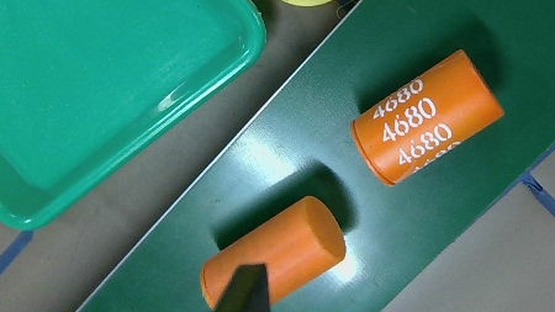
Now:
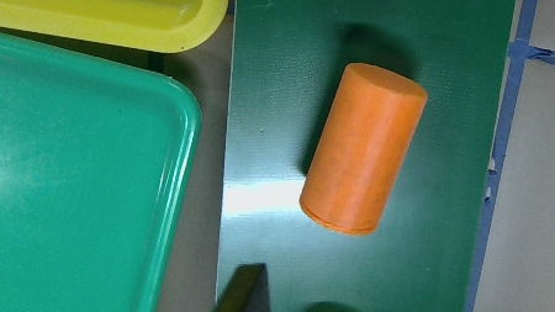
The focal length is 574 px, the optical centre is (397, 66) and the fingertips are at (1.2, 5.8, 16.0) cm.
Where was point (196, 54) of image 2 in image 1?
[287, 7]
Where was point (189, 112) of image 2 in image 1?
[253, 47]
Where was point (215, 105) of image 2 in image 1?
[273, 54]
